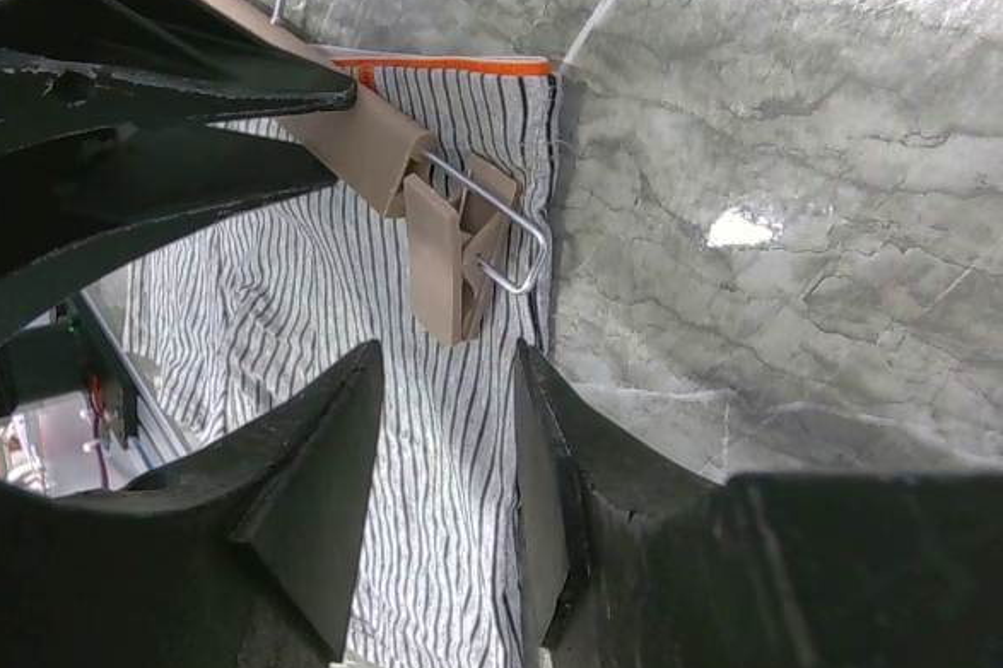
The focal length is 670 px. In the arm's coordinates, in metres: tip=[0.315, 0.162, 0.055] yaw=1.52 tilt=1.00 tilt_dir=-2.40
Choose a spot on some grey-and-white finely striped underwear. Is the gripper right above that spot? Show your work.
Grey-and-white finely striped underwear: at (245, 308)
Where the gripper would land: (574, 318)
Offset right in the picture ~ -0.200 m
Offset up in the picture ~ -0.040 m
Picture right, in the arm's axes = (cos(yaw), sin(yaw)) = (cos(1.52), sin(1.52)) = (0.051, 0.999)
Picture up, in the arm's axes = (-sin(yaw), cos(yaw)) = (-0.999, 0.051)
Move = offset right * picture right + offset up * picture up = -0.200 * (0.051, 0.999) + (-0.040) * (-0.999, 0.051) = (0.030, -0.202) m
Goal = tip + move = (0.315, 0.162) + (0.030, -0.202) = (0.345, -0.040) m
Length of the move = sqrt(0.030**2 + (-0.202)**2) = 0.204 m
Lined up (within 0.02 m)? 0.204 >= 0.02, so no
